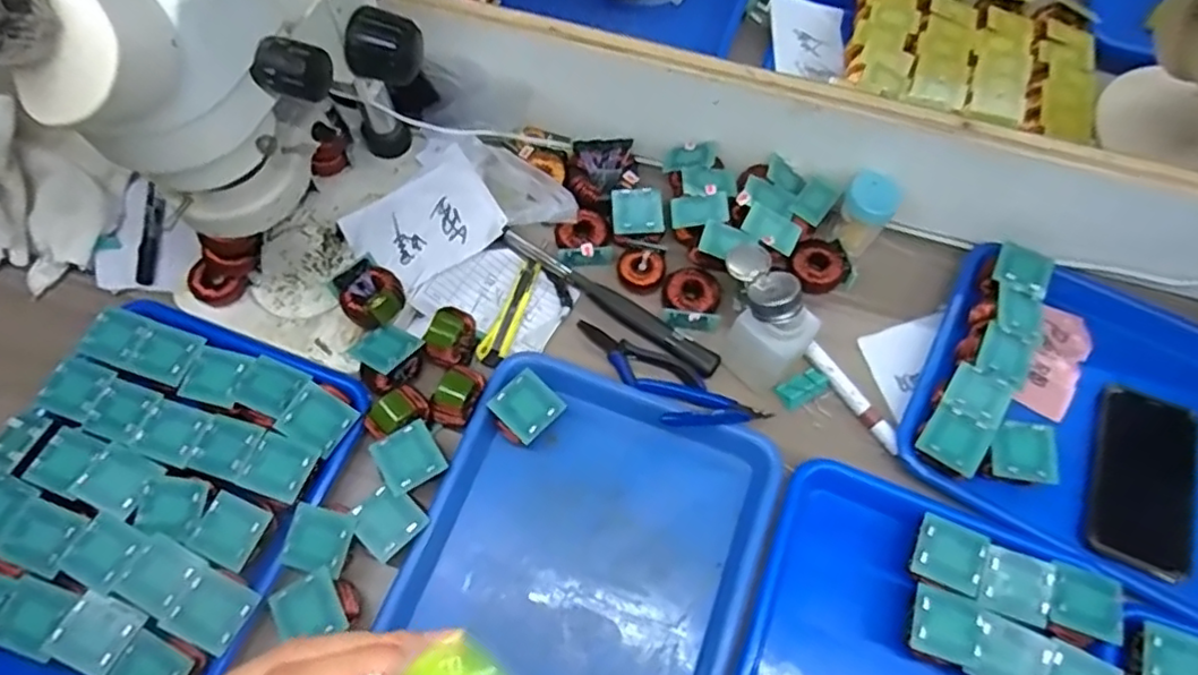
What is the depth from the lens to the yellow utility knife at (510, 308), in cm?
61.2
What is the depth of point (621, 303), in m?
0.612
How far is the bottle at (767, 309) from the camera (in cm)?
55.7
